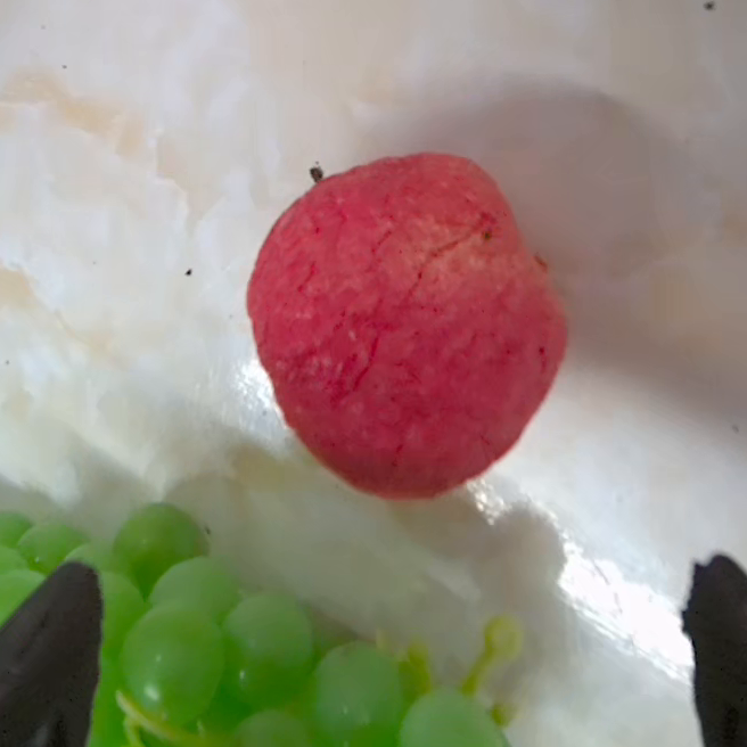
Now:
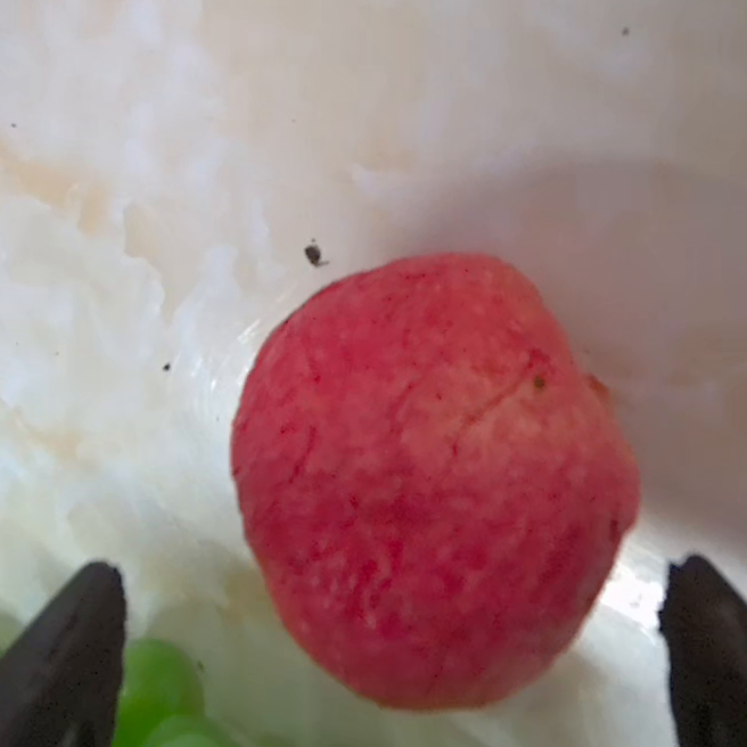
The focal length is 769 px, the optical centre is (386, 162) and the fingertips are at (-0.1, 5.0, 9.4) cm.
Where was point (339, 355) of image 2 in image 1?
[335, 213]
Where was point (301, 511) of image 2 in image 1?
[301, 319]
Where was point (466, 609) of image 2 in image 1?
[425, 392]
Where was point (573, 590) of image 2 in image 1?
[508, 391]
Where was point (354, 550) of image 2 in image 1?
[341, 346]
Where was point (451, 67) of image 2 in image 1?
[436, 18]
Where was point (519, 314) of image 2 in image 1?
[475, 188]
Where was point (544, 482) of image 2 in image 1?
[487, 303]
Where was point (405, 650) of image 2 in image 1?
[378, 425]
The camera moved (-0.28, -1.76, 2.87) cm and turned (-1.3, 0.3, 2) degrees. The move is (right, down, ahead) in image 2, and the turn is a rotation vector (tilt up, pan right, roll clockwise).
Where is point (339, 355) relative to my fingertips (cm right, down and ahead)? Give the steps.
In image 1: (335, 213)
Lens distortion: small
Without the rotation = (335, 213) rotated by (1.3, -0.3, -2) degrees = (333, 197)
Disparity in y = 197 - 355 = -158 px
Pixels from centre = 197 - 162 = 35 px
Depth = (focal length × move down - pixels from centre × move ahead) / disparity = (769 × (-1.76) - 35 × 2.87) / (-158) = (-1353.44 - 100.45) / (-158) = -1453.89 / (-158) = 9.2 cm
Right of the camera = (x - centre x) × depth / focal length = (339 - 386) × 9.2 / 769 = -0.6 cm
Down from the camera = (y - centre y) × depth / focal length = (355 - 162) × 9.2 / 769 = 2.3 cm
From the fingertips = (right, down, depth) - fingertips = (-0.6, 2.3, 9.2) - (-0.1, 5.0, 9.4) = (-0.5, -2.7, -0.2) cm
Would closing now pinch that exact spot? no
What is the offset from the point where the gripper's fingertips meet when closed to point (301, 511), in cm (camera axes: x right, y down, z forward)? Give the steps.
In image 1: (301, 319)
Lens distortion: small
Without the rotation = (301, 319) rotated by (1.3, -0.3, -2) degrees = (303, 304)
Disparity in y = 304 - 511 = -207 px
Pixels from centre = 304 - 162 = 142 px
Depth = (focal length × move down - pixels from centre × move ahead) / disparity = (769 × (-1.76) - 142 × 2.87) / (-207) = (-1353.44 - 407.54) / (-207) = -1760.98 / (-207) = 8.5 cm
Right of the camera ≈ -0.9 cm
Down from the camera ≈ 3.6 cm
From the fingertips = (right, down, depth) - fingertips = (-0.9, 3.6, 8.5) - (-0.1, 5.0, 9.4) = (-0.8, -1.4, -0.9) cm
Would closing now pinch that exact spot? maybe
